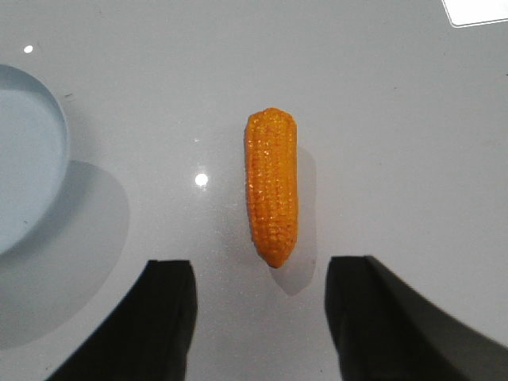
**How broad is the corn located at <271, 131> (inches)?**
1.6 in, roughly.

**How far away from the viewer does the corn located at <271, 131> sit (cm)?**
Roughly 32.3 cm from the viewpoint.

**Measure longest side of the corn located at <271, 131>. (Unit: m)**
It's 0.135 m long.

